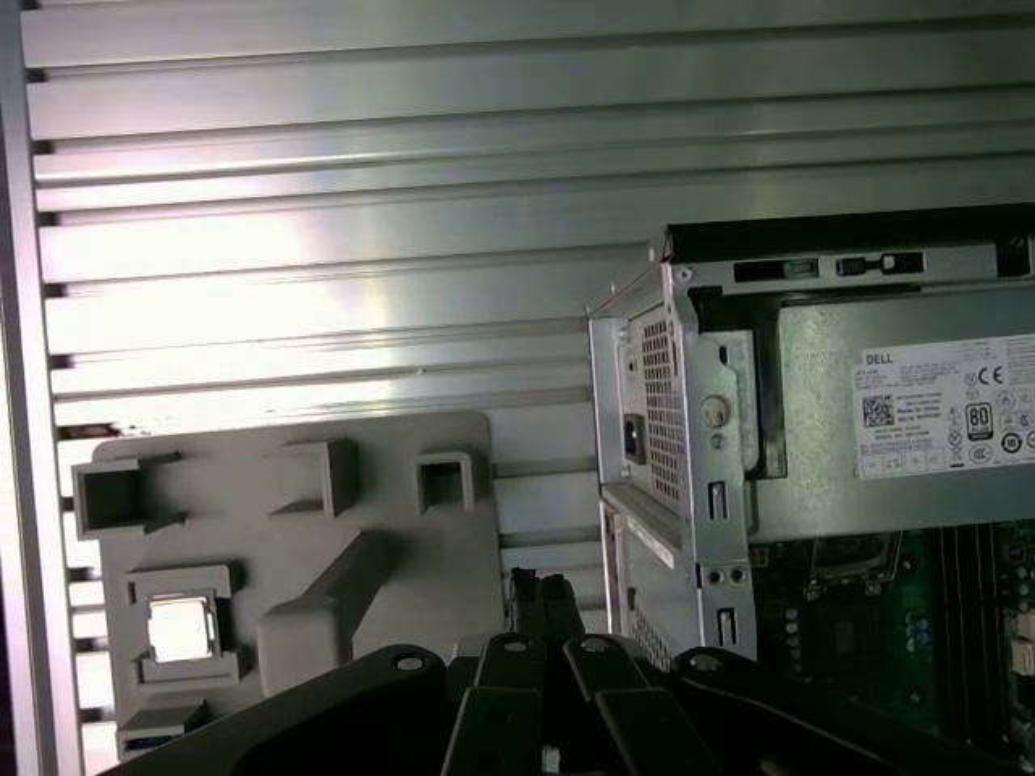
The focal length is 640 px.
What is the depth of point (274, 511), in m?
0.35
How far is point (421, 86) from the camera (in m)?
0.36
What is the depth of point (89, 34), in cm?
35.5
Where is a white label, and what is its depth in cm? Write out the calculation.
Pixel: (943, 404)
Edge pixels: (941, 342), (952, 471)
Span in pixels = √((952 − 941)² + (471 − 342)²) = 129 px
Actual span ≈ 4.3 cm
Depth = focal length × actual span / span in pixels = 640 × 4.3 / 129 = 21.3 cm
